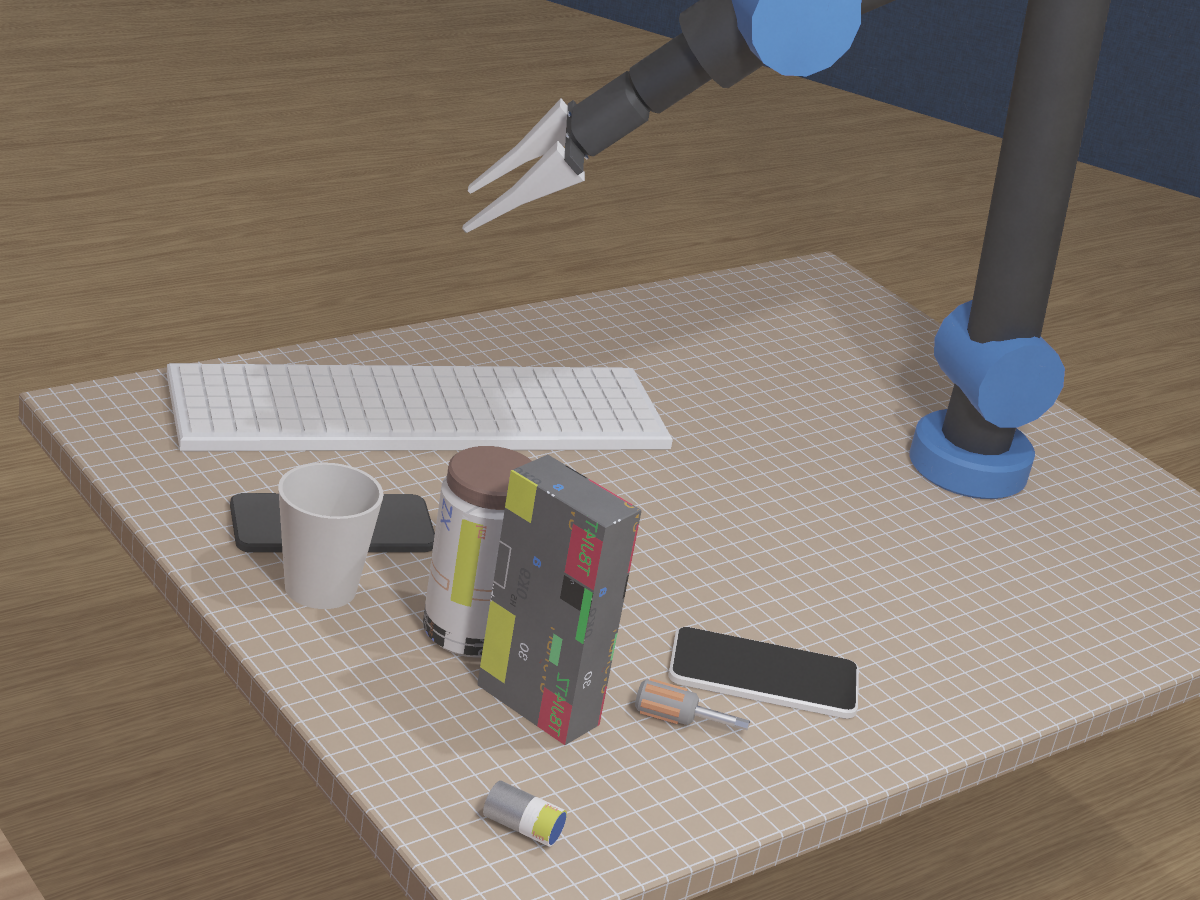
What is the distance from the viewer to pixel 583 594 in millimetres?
1386

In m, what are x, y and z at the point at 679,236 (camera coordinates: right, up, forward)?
(0.148, 0.397, 3.789)

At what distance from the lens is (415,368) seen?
1855mm

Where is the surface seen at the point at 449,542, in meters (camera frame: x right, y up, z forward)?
(-0.109, -0.067, 1.473)

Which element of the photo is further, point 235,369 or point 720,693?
point 235,369

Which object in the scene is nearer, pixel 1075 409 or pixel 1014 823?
pixel 1014 823

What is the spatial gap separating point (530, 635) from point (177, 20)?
3.220 metres

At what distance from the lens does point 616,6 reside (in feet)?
15.723

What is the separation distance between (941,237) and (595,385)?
2234 mm

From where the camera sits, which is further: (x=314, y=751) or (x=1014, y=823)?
(x=1014, y=823)

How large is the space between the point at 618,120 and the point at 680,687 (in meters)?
0.421

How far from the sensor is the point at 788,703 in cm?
152.4

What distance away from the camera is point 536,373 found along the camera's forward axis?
1883 mm

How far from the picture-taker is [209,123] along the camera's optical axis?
12.804 ft

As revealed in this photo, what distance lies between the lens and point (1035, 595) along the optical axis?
1.717 meters

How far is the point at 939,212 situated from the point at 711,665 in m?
2.694

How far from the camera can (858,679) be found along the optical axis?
1561 millimetres
